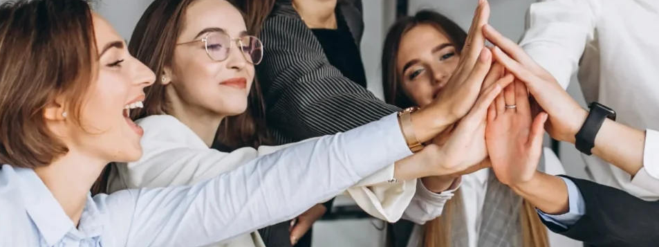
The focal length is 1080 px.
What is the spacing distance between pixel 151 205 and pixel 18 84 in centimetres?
30

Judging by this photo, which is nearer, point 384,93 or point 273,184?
point 273,184

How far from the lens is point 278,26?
2.18 meters

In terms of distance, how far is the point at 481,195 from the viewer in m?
2.40

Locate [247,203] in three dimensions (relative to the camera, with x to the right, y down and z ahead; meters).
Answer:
(-0.12, 0.12, 1.65)

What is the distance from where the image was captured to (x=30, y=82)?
59.5 inches

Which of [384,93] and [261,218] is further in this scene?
[384,93]

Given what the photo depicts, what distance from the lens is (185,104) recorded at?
2.02m

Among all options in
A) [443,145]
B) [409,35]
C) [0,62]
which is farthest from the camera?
[409,35]

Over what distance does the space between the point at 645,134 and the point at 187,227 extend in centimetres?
70

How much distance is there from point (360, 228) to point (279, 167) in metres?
2.26

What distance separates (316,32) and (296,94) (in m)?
0.27

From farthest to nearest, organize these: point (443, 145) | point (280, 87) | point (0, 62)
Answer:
1. point (280, 87)
2. point (443, 145)
3. point (0, 62)

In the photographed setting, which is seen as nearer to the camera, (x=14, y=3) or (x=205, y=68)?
(x=14, y=3)

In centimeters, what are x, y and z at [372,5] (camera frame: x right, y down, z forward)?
(15, -42, 390)

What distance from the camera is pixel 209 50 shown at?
1966 millimetres

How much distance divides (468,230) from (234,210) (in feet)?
2.77

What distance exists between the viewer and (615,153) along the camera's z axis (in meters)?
1.62

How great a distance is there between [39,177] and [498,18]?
114 inches

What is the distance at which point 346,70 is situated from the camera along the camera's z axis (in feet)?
7.77

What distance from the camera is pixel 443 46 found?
252cm

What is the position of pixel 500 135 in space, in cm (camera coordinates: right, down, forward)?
(29, 2, 185)

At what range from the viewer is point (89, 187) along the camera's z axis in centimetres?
161
